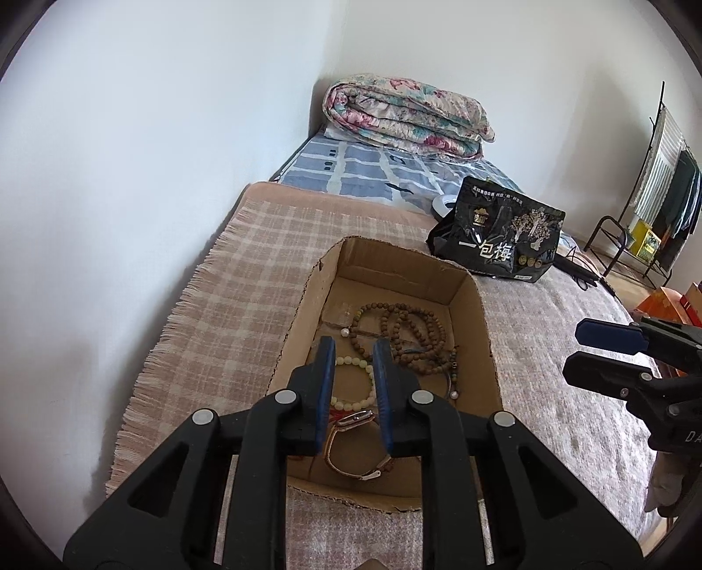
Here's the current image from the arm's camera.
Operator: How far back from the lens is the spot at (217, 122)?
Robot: The depth is 29.9 centimeters.
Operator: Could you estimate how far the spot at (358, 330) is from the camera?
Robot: Roughly 28.3 centimeters from the viewpoint.
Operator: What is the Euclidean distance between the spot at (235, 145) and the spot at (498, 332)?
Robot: My estimate is 49.6 centimeters.
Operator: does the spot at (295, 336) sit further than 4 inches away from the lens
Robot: yep
